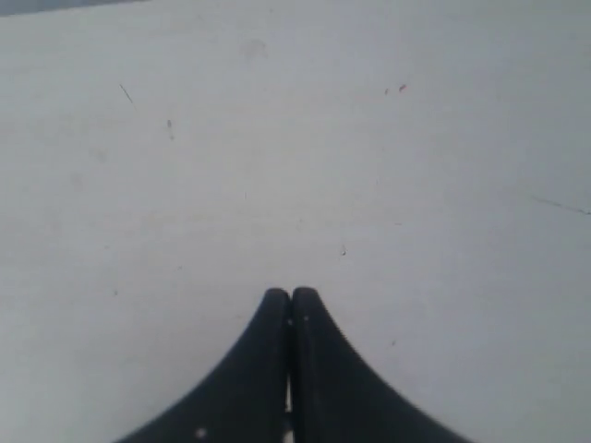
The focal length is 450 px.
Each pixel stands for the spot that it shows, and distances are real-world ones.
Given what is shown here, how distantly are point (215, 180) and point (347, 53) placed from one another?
0.181m

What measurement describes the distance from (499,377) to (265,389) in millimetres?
225

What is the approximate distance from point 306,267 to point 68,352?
6.06 inches

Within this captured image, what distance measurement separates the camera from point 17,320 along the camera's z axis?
0.293 m

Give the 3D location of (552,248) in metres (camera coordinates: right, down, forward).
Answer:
(0.167, 0.029, 0.296)

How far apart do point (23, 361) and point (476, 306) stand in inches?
10.82

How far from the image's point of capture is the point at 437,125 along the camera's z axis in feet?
1.203

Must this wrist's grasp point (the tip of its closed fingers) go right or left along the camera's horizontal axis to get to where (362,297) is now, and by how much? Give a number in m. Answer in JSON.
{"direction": "right", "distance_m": 0.043}

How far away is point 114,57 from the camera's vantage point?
0.448 meters

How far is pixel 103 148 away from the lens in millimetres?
379

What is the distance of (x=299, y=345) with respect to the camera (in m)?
0.089

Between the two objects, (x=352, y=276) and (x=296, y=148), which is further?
(x=296, y=148)

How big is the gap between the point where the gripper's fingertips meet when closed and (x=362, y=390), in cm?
5.0

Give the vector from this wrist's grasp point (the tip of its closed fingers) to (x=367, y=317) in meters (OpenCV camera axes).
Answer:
(0.045, 0.038, 0.157)

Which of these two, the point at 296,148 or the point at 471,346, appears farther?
the point at 296,148

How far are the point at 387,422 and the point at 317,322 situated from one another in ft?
0.115

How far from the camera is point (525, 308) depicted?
0.274 metres

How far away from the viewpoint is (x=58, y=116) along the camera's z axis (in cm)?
40.4

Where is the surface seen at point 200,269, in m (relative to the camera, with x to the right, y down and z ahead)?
(-0.063, 0.045, 0.306)

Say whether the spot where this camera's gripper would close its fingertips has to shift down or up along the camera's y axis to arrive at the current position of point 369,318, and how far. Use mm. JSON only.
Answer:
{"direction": "down", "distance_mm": 38}

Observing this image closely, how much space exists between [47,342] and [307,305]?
244 mm

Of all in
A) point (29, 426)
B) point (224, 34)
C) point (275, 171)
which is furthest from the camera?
point (224, 34)

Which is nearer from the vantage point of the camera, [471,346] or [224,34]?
[471,346]

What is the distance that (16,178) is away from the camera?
1.199 ft

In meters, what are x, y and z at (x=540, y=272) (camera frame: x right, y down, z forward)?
(0.154, 0.043, 0.287)

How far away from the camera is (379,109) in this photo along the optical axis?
38.1 centimetres

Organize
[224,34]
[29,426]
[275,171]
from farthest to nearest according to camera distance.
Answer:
[224,34] > [275,171] > [29,426]
